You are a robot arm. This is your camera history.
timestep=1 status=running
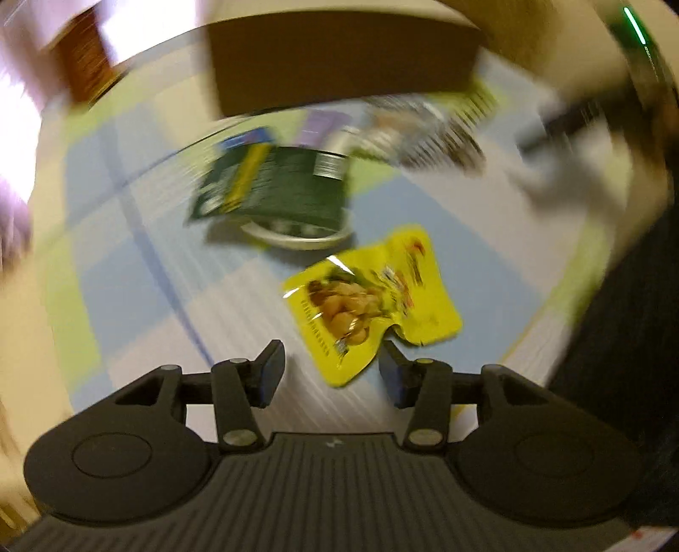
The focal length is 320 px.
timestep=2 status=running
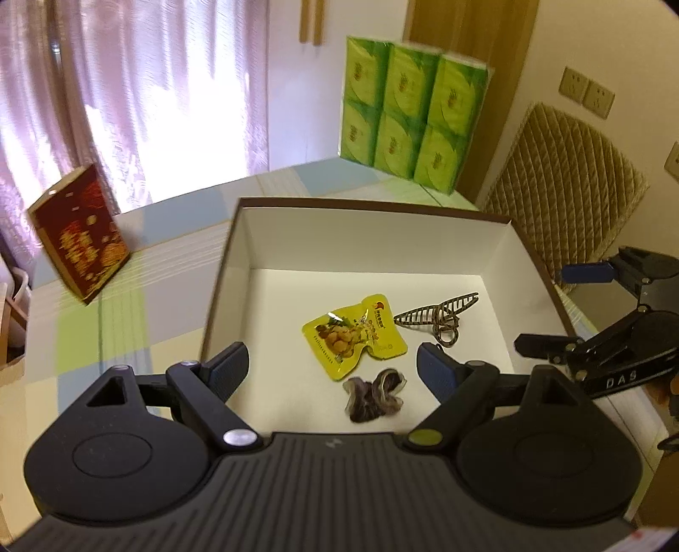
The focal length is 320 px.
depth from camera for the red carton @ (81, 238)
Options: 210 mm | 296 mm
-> 296 mm
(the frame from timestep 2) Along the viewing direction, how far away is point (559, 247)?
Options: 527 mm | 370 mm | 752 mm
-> 752 mm
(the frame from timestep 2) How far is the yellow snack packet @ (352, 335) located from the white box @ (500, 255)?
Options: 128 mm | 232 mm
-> 232 mm
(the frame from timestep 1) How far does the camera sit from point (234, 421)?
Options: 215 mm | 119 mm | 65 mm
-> 65 mm
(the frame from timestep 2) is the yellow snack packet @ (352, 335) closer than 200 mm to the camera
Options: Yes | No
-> No
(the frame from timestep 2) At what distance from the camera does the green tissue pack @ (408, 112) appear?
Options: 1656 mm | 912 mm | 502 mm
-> 502 mm
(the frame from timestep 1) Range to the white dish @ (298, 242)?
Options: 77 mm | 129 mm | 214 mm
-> 214 mm
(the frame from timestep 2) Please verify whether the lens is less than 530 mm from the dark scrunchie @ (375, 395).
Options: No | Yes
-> Yes
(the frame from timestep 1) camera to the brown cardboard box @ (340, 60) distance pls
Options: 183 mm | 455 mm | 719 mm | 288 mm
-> 288 mm
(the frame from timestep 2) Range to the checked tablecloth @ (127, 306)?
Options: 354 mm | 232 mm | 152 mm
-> 354 mm
